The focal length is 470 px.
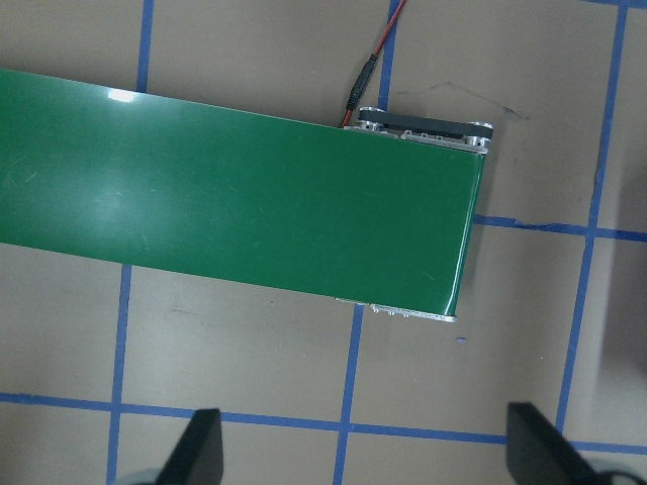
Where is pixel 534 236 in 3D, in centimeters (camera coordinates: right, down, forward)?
(21.9, -0.3, 49.9)

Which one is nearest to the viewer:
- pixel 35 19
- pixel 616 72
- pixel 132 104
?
pixel 132 104

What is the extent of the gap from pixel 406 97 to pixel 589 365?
355 millimetres

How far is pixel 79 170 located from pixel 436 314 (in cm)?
34.7

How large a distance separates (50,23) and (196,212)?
0.815 feet

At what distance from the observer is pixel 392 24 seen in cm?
47.1

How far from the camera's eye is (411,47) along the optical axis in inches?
18.70

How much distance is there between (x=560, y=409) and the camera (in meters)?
0.518

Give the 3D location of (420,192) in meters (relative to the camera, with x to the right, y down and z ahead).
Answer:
(0.082, -0.042, 0.423)

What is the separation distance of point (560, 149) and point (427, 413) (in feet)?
1.043

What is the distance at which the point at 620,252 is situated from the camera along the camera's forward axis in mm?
504

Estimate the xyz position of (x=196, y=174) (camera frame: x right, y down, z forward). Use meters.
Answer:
(-0.118, -0.058, 0.416)

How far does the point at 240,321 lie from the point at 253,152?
0.185 m

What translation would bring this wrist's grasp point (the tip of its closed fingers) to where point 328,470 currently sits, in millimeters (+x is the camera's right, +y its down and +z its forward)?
(-13, 194, 353)

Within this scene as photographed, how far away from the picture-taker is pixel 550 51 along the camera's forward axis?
1.578 ft

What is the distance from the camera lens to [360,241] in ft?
1.397

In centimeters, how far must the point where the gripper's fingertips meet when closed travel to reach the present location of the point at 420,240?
28.3

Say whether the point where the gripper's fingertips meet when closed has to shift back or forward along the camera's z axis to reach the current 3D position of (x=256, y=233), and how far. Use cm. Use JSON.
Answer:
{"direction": "forward", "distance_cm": 26.3}

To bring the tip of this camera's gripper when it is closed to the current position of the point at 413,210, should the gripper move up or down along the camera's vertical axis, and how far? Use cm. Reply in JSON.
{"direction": "up", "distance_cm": 8.6}

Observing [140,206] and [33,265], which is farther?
[33,265]

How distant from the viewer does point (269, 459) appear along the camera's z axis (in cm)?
50.9

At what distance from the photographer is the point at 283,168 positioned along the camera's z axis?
1.369ft

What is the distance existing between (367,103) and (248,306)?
0.245m

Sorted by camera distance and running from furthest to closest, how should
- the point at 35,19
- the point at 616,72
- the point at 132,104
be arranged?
the point at 616,72, the point at 35,19, the point at 132,104

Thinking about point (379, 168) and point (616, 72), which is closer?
point (379, 168)

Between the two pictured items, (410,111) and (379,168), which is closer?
(379,168)

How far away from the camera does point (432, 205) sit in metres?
0.424
